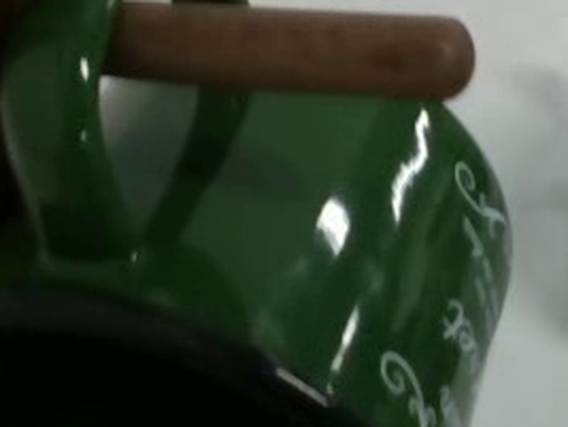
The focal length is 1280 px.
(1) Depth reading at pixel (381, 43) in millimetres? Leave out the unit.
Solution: 136
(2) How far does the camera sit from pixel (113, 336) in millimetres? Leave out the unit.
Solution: 145
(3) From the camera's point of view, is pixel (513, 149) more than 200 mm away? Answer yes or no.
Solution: Yes.
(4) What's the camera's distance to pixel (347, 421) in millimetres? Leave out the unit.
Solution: 146
